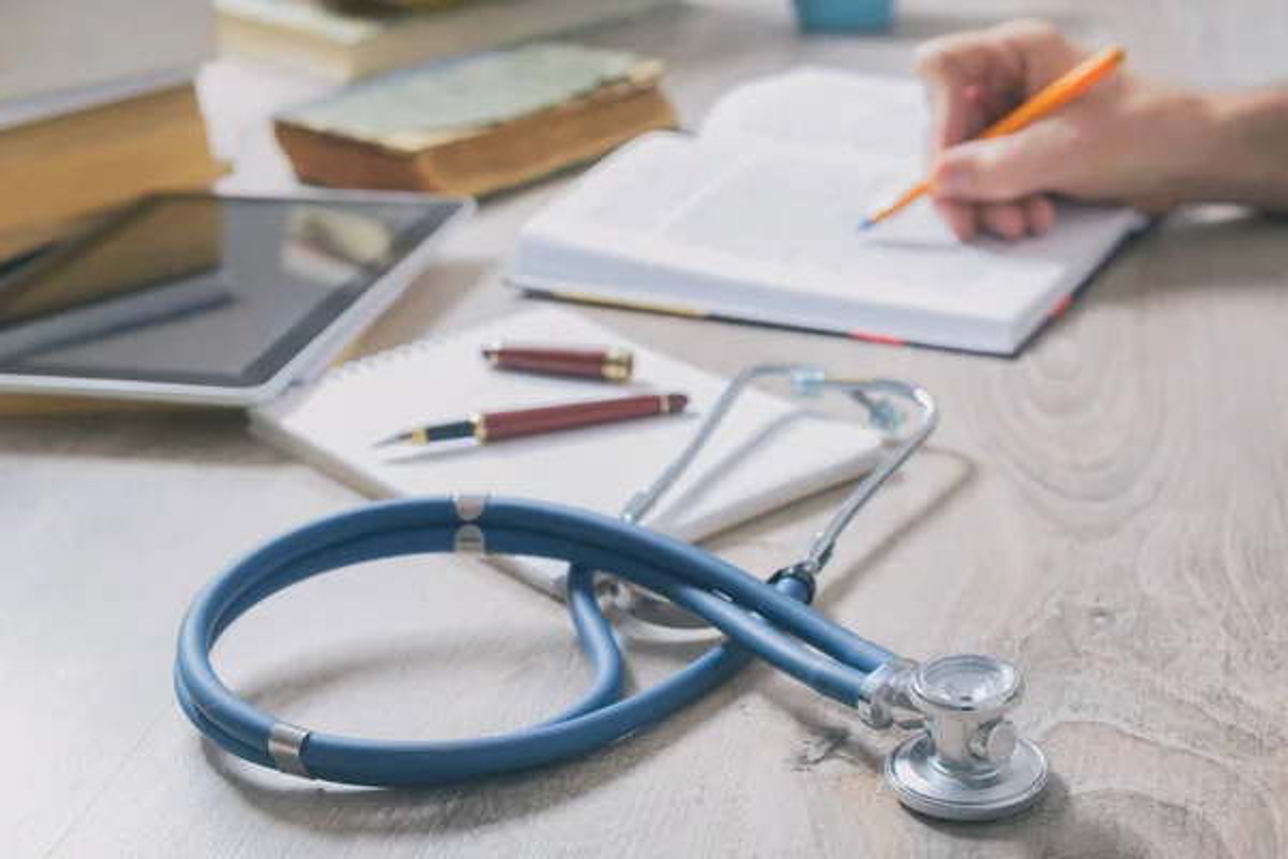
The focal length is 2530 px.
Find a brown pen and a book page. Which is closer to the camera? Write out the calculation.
Brown pen: at (544, 419), depth ~ 91.6 cm
Book page: at (780, 230), depth ~ 108.4 cm
Compare the depths: 91.6 < 108.4
Answer: brown pen
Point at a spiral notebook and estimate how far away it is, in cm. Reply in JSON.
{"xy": [561, 462], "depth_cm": 90.0}
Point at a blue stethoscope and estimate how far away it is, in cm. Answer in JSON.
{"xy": [651, 591], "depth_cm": 81.7}
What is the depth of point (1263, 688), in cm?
77.2
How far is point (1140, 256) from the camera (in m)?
1.090
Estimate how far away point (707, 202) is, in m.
1.112
